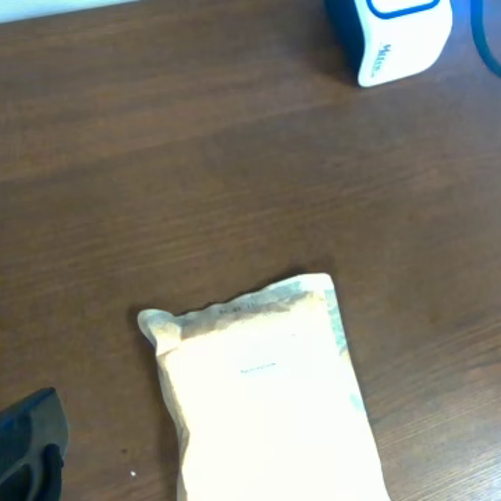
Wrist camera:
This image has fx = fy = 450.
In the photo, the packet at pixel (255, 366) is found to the left of the gripper.
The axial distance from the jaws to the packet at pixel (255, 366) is 19 centimeters.
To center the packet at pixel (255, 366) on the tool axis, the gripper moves 3 centimeters to the left and 15 centimeters down.
